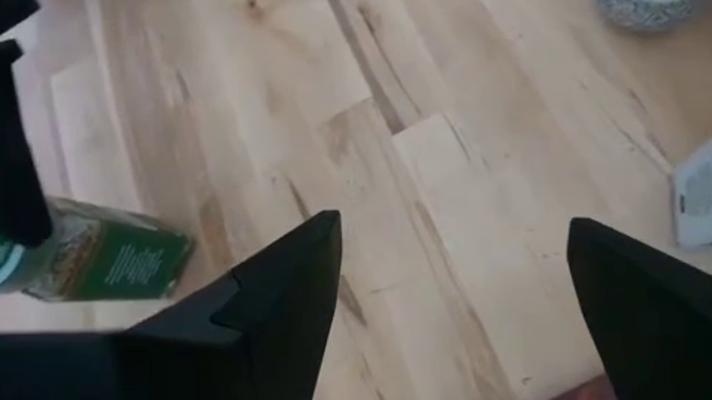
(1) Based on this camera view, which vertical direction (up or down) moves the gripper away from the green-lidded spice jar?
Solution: up
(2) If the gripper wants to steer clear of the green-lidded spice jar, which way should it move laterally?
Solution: right
